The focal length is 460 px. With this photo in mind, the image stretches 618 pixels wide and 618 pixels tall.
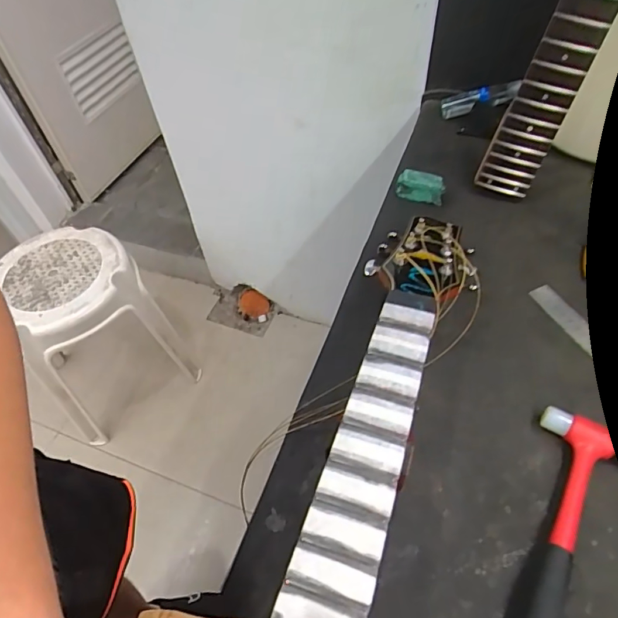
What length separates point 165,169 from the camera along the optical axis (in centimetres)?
177.0

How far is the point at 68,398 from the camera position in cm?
117.2

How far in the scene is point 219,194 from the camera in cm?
129.1

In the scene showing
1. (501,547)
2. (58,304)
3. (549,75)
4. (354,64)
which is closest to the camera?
(501,547)

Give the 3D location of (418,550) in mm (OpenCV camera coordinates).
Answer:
(89, 198, 374)

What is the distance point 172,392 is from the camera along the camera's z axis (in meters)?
1.346

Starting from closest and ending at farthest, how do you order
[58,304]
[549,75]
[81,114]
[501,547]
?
[501,547] < [549,75] < [58,304] < [81,114]

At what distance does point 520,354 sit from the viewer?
1.562ft

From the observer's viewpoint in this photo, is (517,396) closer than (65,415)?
Yes

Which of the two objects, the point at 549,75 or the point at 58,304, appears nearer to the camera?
the point at 549,75

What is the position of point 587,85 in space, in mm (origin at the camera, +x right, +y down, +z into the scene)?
(303, -243, 497)

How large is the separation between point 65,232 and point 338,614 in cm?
112.9

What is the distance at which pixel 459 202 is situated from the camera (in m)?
0.609

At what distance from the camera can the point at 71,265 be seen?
3.494 feet

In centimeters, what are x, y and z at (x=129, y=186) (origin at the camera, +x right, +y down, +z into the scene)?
(-70.2, -47.8, 177.8)

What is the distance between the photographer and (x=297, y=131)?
104.4 centimetres

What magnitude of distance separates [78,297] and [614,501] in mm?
995

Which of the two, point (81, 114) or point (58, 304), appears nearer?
point (58, 304)

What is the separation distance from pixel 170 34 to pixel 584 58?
816 mm

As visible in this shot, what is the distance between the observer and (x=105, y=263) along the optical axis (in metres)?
1.053

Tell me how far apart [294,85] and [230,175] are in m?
0.361

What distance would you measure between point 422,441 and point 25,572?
32.8 centimetres

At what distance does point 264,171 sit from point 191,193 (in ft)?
0.895
